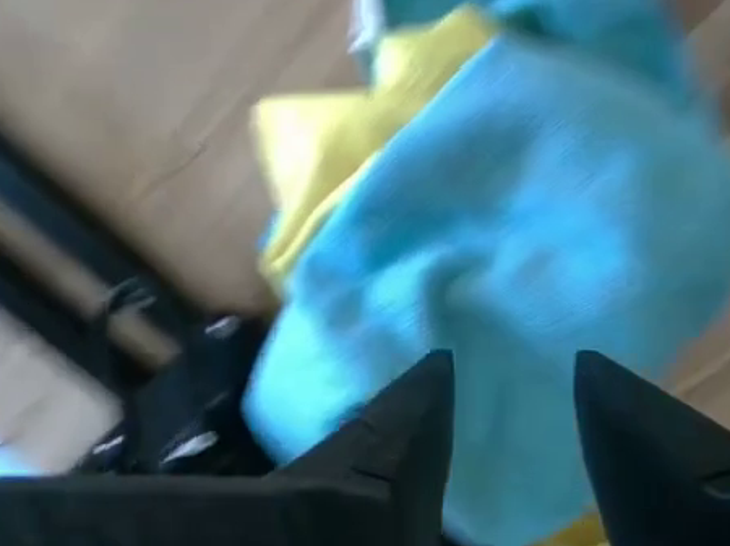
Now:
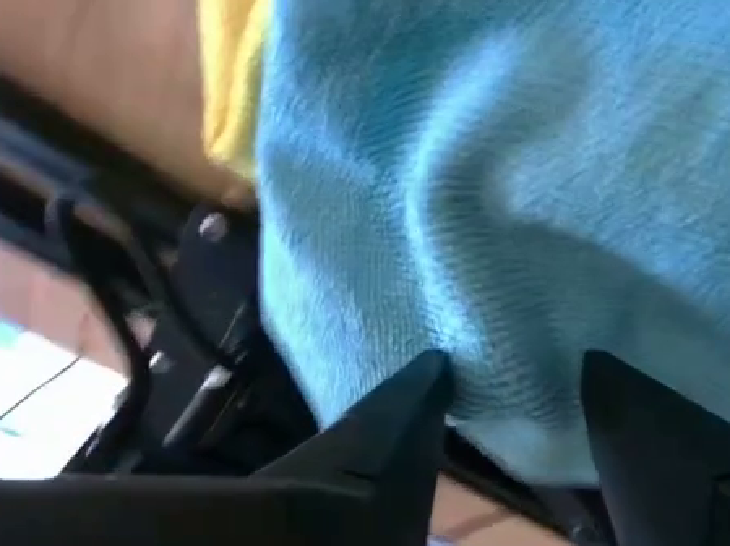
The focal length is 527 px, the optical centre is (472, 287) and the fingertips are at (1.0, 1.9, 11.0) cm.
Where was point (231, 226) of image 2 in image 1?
[234, 330]
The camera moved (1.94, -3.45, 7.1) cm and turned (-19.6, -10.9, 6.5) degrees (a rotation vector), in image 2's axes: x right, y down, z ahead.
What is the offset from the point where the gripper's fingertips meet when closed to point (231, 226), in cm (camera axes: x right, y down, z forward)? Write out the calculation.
Same point in image 1: (234, 330)
Lens distortion: small
Corrected for the turn = (234, 330) rotated by (19.6, 10.9, -6.5) degrees = (339, 170)
Shift in x = 339 - 231 = 108 px
Pixels from centre = 339 - 472 = -133 px
Depth = (focal length × move right - pixels from centre × move ahead) / shift = (527 × 1.94 - (-133) × 7.1) / 108 = (1022.38 - (-944.3)) / 108 = 1966.68 / 108 = 18.2 cm
Right of the camera = (x - centre x) × depth / focal length = (231 - 472) × 18.2 / 527 = -8.3 cm
Down from the camera = (y - centre y) × depth / focal length = (226 - 287) × 18.2 / 527 = -2.1 cm
Offset = (right, down, depth) - fingertips = (-8.3, -2.1, 18.2) - (1.0, 1.9, 11.0) = (-9.3, -4.0, 7.2) cm
Would the fingertips close on that exact spot? no
